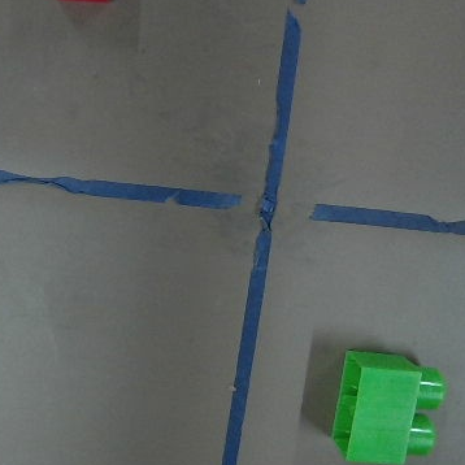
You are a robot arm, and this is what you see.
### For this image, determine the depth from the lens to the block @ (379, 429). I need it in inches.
The distance between the lens and the block @ (379, 429) is 14.6 in.

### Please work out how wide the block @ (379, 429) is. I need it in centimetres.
For the block @ (379, 429), the width is 5.5 cm.

